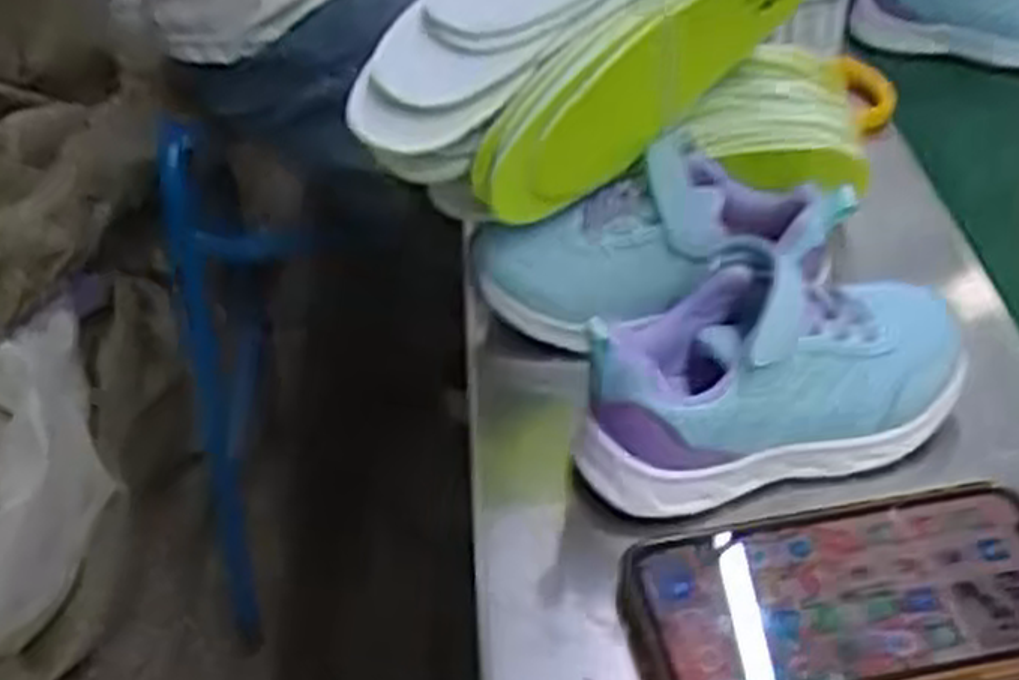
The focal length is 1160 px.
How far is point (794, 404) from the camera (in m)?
0.405
